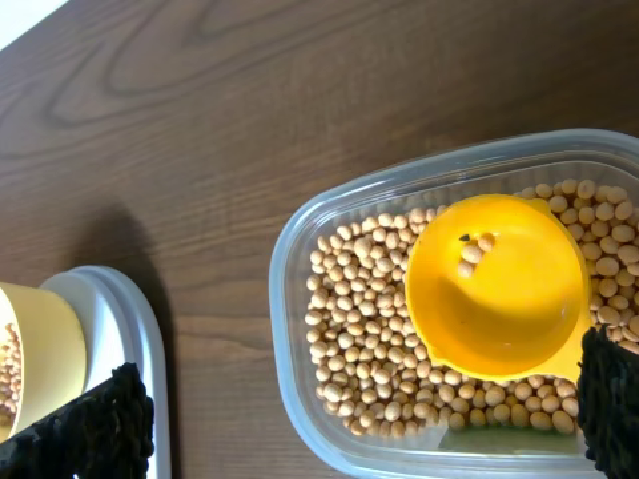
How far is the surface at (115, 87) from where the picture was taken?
The surface at (115, 87) sits about 38.3 cm away.
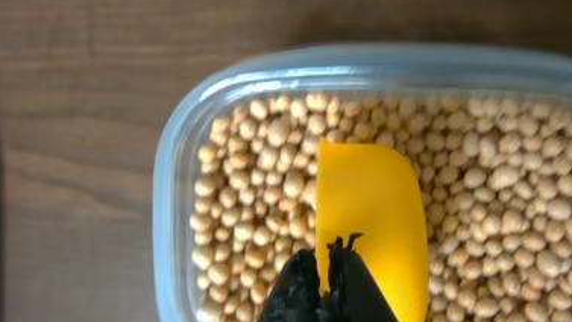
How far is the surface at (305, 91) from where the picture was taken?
The surface at (305, 91) sits about 17.0 cm away.
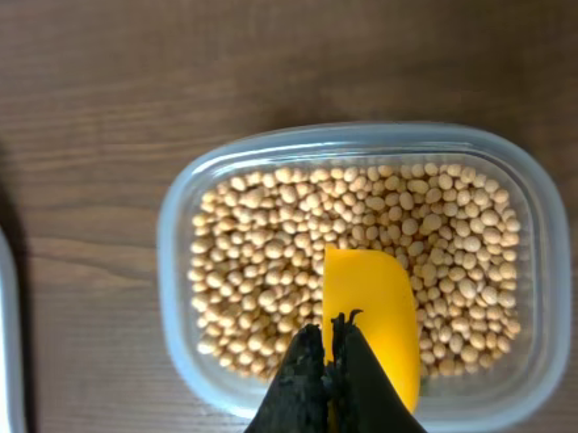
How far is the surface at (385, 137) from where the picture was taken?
The surface at (385, 137) sits about 16.0 cm away.
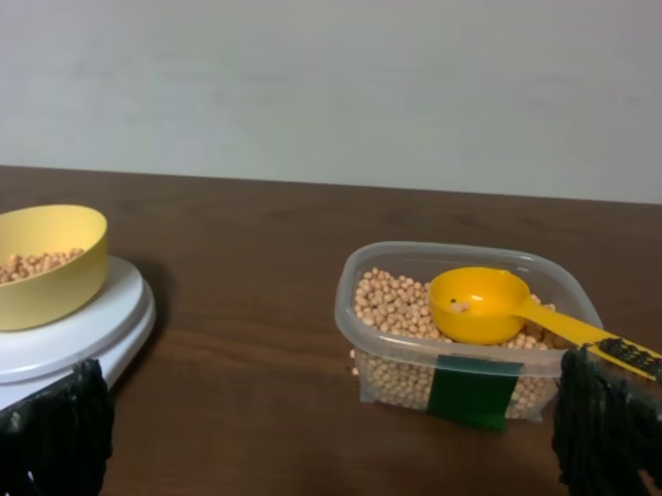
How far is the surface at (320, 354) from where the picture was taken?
The surface at (320, 354) sits about 33.6 cm away.
